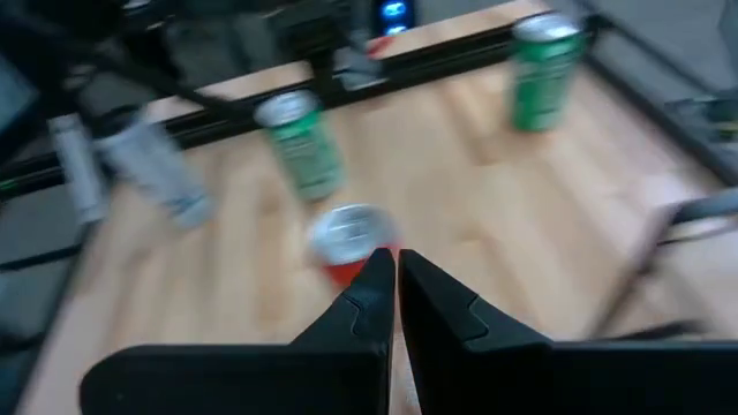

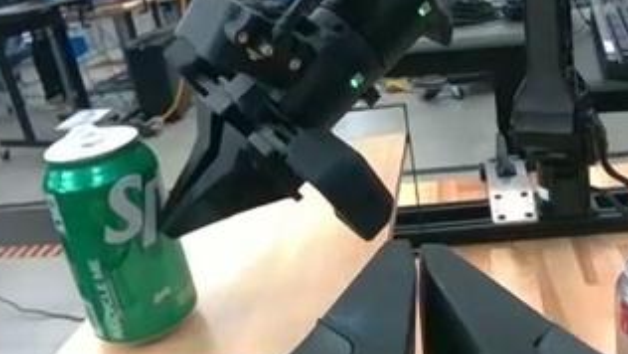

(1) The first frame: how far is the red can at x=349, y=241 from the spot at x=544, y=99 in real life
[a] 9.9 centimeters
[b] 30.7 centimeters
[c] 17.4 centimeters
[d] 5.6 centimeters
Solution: b
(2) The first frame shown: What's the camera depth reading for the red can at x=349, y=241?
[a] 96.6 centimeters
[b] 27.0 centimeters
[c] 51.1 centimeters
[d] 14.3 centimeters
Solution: b
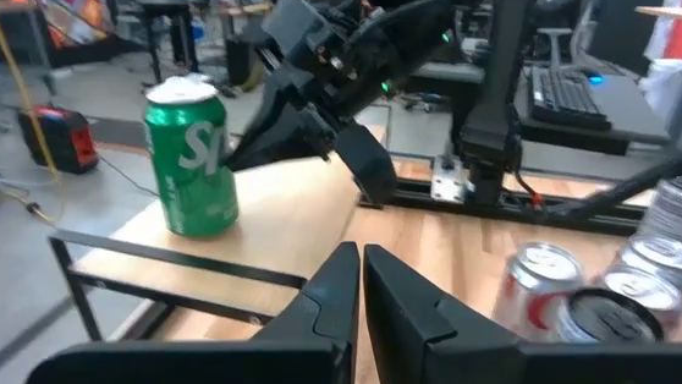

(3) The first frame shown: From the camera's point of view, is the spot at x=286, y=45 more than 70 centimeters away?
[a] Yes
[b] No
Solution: b
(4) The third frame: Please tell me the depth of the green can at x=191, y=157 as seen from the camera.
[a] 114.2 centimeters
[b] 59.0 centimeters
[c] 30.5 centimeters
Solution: c
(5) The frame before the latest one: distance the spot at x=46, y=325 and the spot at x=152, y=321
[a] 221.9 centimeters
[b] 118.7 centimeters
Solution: a
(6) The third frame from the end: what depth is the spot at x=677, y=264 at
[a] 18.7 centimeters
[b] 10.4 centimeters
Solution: a
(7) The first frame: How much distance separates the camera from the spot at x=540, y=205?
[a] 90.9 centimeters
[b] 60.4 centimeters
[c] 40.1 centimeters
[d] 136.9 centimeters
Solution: c
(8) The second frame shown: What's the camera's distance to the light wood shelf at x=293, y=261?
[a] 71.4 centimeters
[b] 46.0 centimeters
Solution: b
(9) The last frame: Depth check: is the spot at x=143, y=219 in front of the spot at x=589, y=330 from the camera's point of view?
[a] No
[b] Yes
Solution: a
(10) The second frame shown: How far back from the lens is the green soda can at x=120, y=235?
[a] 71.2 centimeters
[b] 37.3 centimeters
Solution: b
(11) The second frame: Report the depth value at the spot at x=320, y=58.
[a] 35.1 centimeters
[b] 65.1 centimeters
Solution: a
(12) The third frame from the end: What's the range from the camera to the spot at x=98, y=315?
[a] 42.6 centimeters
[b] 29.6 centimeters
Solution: a
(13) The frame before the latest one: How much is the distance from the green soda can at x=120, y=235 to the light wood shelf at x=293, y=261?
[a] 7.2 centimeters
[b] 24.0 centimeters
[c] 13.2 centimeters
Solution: c
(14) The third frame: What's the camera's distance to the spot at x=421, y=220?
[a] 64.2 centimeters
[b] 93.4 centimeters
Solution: a
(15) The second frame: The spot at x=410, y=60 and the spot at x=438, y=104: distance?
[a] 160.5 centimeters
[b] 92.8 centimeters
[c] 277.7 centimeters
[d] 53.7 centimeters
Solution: c
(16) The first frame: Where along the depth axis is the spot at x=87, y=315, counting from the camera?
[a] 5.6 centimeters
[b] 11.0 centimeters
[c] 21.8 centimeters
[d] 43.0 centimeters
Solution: d
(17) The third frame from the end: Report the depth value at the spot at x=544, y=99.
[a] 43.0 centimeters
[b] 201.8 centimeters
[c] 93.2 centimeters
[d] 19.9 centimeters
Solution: a
